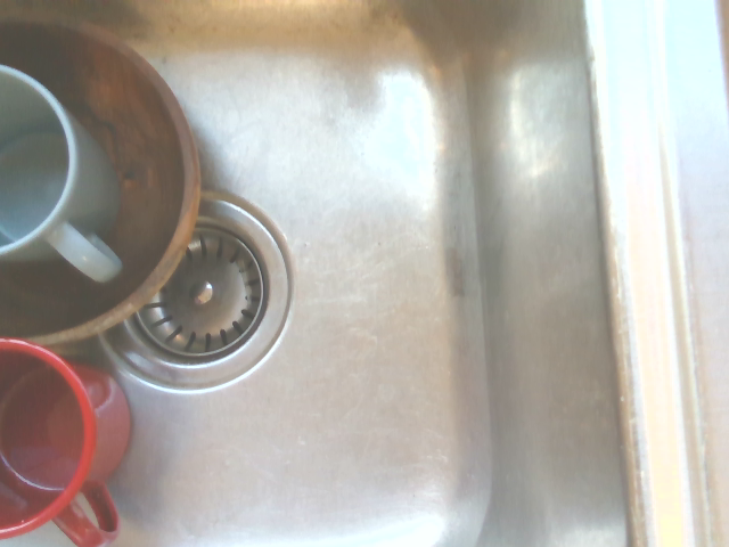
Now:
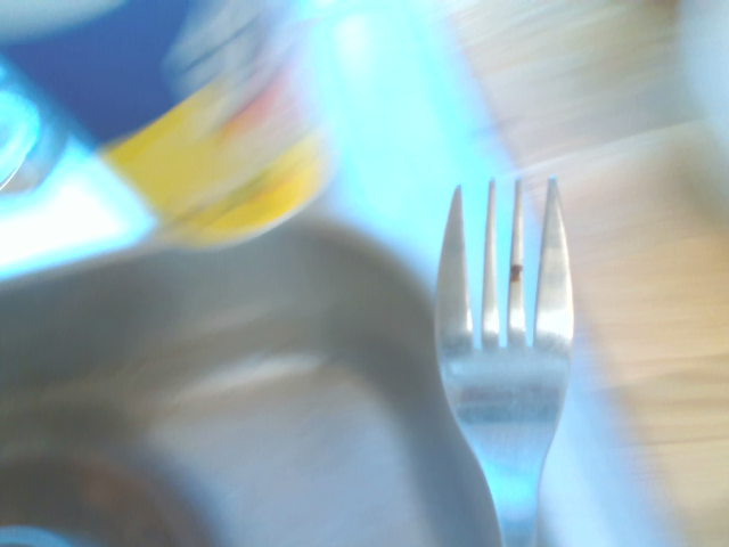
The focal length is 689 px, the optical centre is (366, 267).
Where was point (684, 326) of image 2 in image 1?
out of view
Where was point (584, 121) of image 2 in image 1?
out of view
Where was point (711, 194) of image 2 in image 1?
out of view
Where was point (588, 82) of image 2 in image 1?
out of view
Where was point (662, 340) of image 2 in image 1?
out of view
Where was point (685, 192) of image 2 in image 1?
out of view
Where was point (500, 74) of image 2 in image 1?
out of view
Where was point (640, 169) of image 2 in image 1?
out of view
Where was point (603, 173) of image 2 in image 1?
out of view
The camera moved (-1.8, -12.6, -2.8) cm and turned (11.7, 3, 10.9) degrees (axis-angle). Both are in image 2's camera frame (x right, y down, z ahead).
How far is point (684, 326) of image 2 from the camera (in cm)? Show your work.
In image 1: out of view, so can't triangulate
Depth ≈ 26.8 cm
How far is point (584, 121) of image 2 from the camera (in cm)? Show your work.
In image 1: out of view, so can't triangulate
Depth ≈ 28.8 cm
